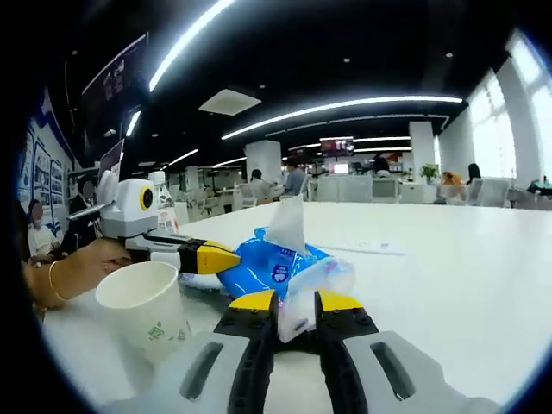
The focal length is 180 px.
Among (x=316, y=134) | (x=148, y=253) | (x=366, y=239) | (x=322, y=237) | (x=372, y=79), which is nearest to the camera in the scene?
(x=148, y=253)

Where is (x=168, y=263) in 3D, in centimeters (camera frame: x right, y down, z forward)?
(-12.5, 5.4, 14.7)

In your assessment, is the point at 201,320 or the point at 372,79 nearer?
the point at 201,320

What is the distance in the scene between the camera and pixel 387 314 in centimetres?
15.1

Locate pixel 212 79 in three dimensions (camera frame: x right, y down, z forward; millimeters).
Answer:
(-1356, -2196, 2278)

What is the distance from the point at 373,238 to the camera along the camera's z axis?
1.259ft

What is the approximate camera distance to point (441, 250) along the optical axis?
0.260 meters

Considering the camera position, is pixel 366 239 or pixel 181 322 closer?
pixel 181 322

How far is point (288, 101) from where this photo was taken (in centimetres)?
350.9

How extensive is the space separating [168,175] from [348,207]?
18.698ft

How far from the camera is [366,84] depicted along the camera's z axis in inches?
109.91

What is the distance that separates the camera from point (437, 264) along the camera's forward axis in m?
0.220

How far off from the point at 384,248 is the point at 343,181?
129.2cm

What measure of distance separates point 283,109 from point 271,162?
1.666m

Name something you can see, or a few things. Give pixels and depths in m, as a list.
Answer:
- pack [263,267]: 0.174 m

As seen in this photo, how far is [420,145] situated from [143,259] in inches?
220.60

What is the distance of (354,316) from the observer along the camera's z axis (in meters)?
0.074

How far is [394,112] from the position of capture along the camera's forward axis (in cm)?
378.5
